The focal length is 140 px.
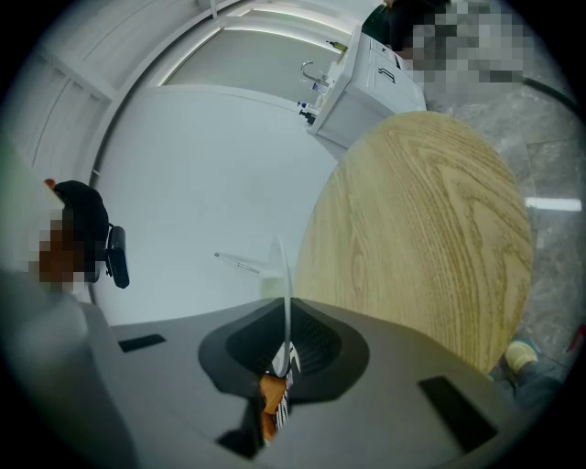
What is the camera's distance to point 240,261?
91.2 centimetres

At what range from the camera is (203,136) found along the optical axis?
30.93 inches

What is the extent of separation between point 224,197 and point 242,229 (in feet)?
0.809

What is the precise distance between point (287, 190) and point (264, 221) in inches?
10.26

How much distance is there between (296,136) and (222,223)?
798 millimetres

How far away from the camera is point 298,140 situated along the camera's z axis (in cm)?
89.1

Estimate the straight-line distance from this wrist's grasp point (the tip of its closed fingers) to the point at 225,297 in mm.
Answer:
1046

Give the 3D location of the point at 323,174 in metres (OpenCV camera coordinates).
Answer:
(0.207, -0.411, 0.944)

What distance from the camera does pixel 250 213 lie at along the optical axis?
89.6 centimetres

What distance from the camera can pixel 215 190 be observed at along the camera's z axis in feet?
2.772

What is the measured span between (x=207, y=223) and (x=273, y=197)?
487mm

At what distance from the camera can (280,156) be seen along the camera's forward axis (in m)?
0.887

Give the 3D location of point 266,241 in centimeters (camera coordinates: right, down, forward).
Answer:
(-18.9, 6.4, 93.0)

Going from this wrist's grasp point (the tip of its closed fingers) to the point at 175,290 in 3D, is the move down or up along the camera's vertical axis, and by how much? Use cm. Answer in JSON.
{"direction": "down", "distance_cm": 41.1}

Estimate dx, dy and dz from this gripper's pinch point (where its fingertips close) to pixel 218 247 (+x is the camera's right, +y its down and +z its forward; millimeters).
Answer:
(-517, 56, 776)

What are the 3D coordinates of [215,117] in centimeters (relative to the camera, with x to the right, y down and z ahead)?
(-58.8, -85.0, 77.9)

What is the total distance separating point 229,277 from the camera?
90.9 cm

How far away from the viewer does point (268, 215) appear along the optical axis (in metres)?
0.916

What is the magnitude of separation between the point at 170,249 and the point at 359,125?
4.986 ft

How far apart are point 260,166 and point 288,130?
344mm

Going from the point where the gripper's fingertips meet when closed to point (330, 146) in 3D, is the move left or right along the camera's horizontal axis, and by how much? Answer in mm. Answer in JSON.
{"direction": "right", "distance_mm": 278}

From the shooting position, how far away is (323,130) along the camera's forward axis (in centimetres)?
86.3
